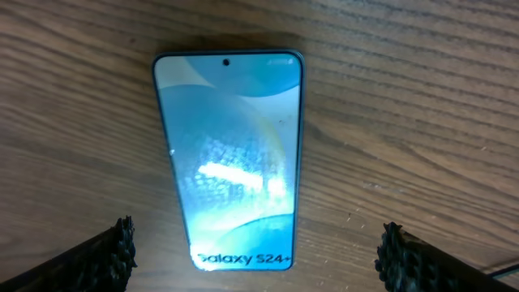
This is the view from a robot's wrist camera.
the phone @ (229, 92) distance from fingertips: 3 inches.
